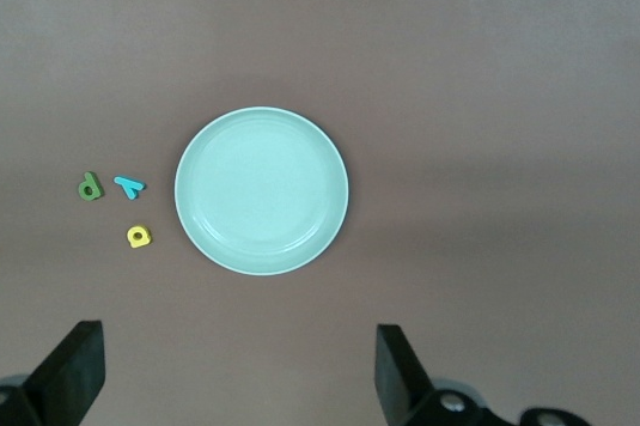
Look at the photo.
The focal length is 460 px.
<question>From the tips of the fingers, how far is it to the plate @ column 262, row 181? Tell me briefly.</question>
<answer>About 38.6 centimetres.</answer>
